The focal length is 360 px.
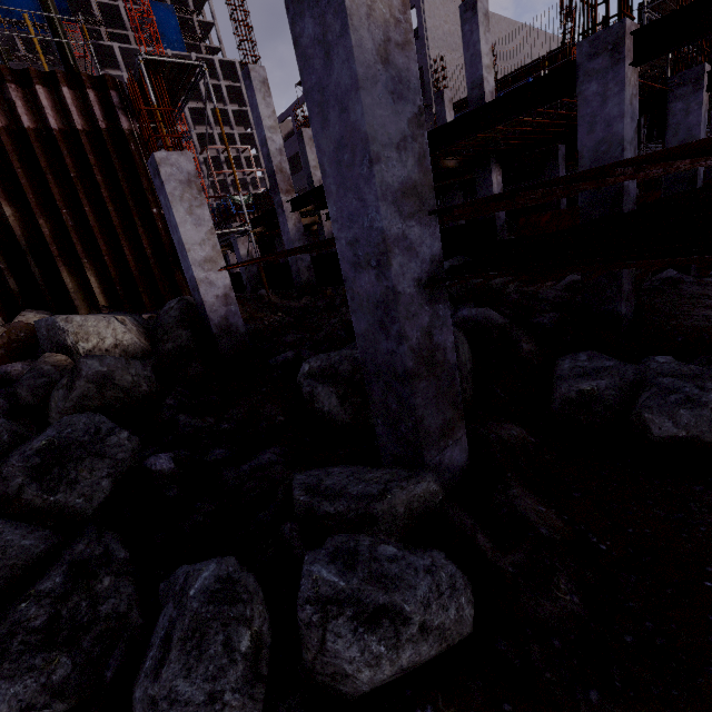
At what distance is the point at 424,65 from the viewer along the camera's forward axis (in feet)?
92.9

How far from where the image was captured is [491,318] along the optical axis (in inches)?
246

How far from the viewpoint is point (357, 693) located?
5.66 ft

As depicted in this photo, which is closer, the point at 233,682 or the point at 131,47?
the point at 233,682

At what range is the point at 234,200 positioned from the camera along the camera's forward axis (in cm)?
3500

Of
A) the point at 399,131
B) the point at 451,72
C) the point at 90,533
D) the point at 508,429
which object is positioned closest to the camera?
the point at 399,131

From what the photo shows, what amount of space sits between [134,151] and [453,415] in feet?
36.0

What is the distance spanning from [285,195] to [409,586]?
13074 mm

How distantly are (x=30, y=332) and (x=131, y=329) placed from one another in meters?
2.47

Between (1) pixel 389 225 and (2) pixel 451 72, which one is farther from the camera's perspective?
(2) pixel 451 72

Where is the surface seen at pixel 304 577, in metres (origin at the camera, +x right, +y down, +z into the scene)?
(-0.27, 1.14, 1.83)

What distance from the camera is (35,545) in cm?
261

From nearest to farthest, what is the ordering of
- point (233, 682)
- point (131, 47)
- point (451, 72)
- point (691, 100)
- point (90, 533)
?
point (233, 682) < point (90, 533) < point (691, 100) < point (451, 72) < point (131, 47)

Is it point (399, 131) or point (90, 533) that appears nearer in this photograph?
point (399, 131)

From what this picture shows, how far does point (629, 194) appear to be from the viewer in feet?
18.1

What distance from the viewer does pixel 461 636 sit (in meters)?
1.79

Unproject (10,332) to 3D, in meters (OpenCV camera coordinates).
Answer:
(-6.91, -0.48, 7.12)

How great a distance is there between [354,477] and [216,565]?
3.90ft

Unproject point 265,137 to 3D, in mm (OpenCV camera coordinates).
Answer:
(-3050, -7354, 11977)

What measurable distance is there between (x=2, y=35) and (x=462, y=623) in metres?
81.7

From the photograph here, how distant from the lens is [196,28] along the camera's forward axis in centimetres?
6538

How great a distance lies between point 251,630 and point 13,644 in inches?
59.7

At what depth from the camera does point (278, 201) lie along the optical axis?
12711 mm
